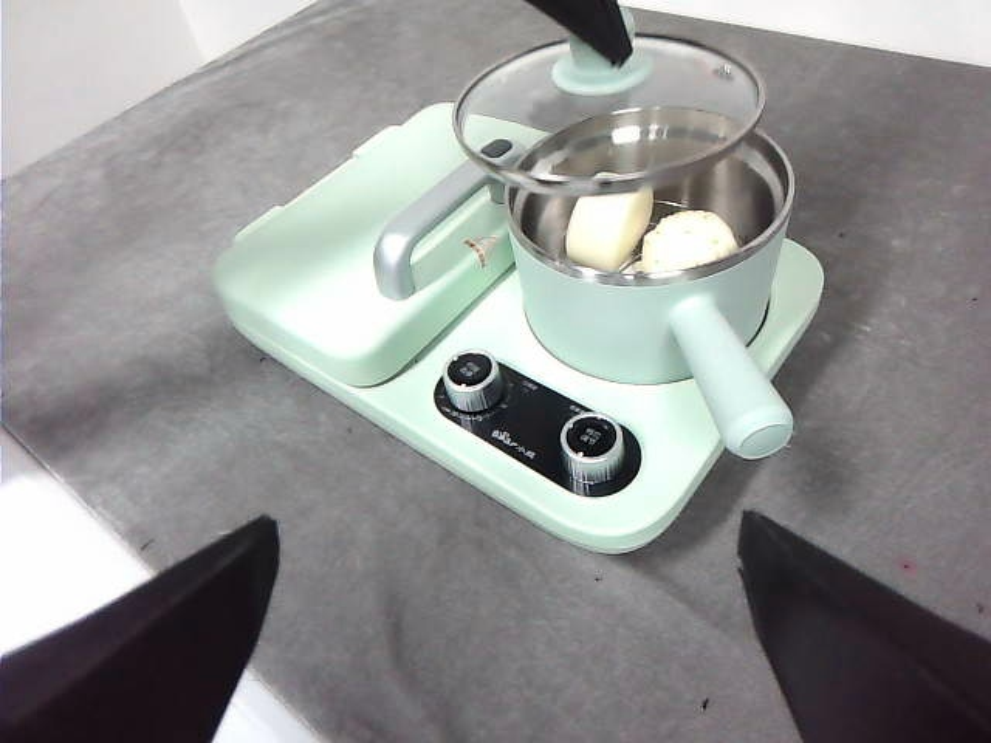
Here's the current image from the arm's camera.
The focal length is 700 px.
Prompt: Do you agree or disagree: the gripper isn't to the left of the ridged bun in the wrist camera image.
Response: disagree

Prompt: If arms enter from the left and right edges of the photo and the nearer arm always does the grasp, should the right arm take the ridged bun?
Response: yes

